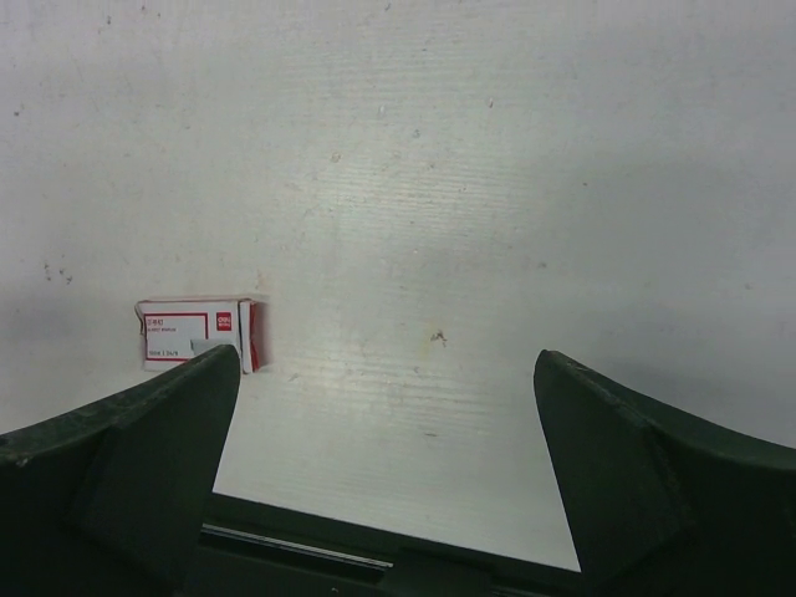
> Give me the fingertip distance to the box near column 199, row 333. Tell me briefly.
Something like 154 millimetres.
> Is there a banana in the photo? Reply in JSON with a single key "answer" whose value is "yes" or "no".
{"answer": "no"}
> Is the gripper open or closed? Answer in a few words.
It is open.
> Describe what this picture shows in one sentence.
A small white and red box lies on a scuffed, pale surface, with two dark gripper fingers reaching in from the bottom corners.
